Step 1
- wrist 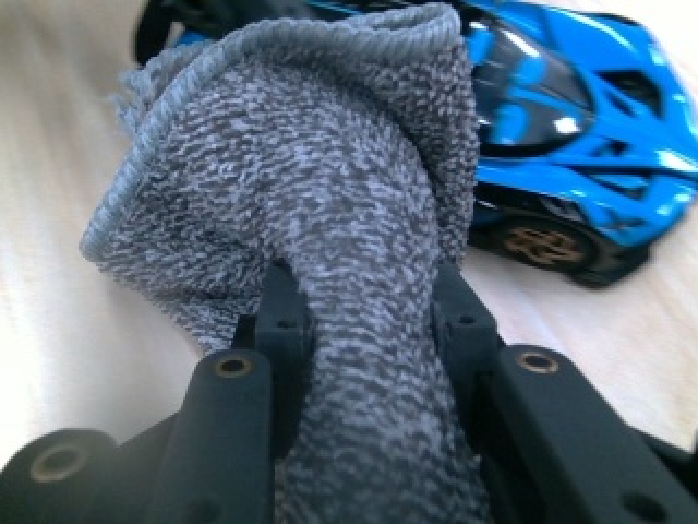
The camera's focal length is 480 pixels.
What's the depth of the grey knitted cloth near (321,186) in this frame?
~7.9 cm
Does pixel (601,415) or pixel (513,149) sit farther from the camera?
pixel (513,149)
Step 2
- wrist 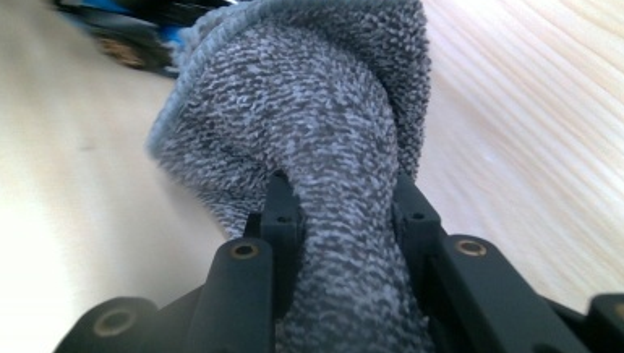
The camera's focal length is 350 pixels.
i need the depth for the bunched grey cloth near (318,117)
~8.0 cm
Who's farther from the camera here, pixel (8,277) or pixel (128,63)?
pixel (128,63)
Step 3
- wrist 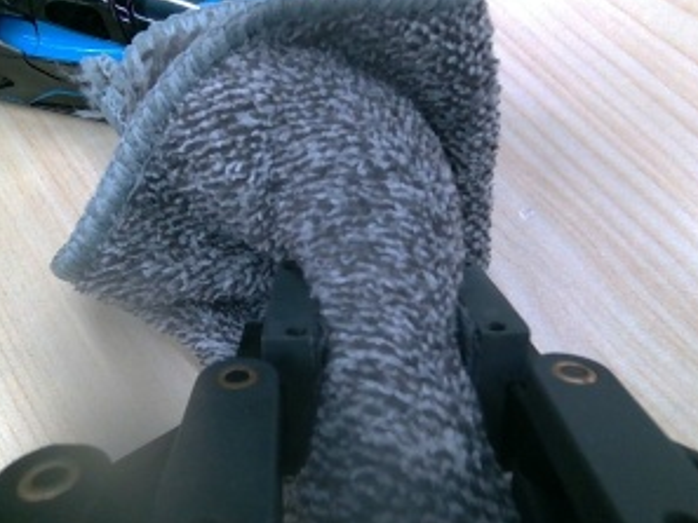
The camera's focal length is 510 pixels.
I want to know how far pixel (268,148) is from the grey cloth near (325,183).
~1.1 cm
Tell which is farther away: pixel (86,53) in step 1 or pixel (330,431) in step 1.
pixel (86,53) in step 1
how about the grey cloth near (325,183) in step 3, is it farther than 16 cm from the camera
no
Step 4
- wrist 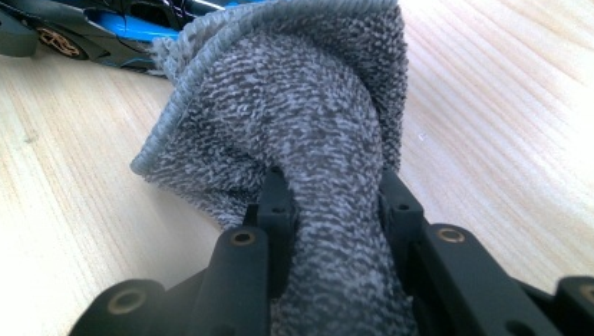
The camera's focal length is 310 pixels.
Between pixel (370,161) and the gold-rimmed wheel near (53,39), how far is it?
~14.4 cm
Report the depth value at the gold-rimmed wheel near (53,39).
~13.4 cm
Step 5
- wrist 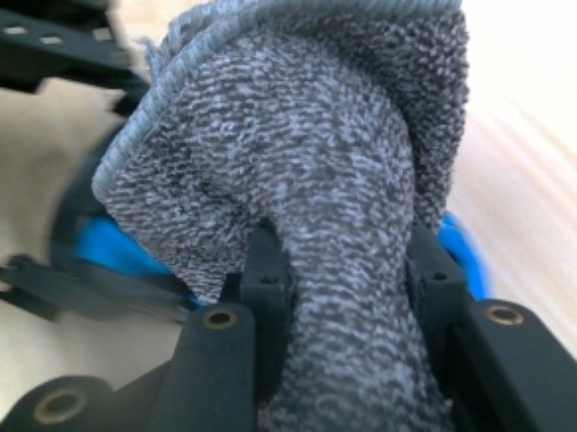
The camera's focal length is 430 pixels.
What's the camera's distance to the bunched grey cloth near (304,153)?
~8.1 cm
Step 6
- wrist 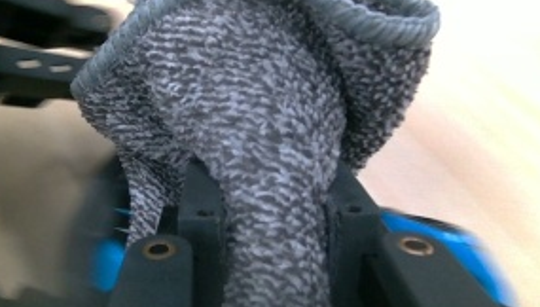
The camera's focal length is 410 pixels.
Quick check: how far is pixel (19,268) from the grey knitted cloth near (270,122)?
~13.8 cm
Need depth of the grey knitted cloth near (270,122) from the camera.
~7.7 cm
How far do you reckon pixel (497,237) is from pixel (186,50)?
~15.0 cm
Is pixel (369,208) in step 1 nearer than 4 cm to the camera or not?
no
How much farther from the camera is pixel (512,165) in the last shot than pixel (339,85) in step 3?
10.2 cm
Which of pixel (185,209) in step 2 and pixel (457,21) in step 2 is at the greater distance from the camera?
pixel (457,21) in step 2
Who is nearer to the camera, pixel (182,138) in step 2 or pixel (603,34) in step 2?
pixel (182,138) in step 2
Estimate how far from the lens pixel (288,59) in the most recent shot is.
~8.0 cm
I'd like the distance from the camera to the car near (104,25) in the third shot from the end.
~11.9 cm
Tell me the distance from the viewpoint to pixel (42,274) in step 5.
~13.1 cm
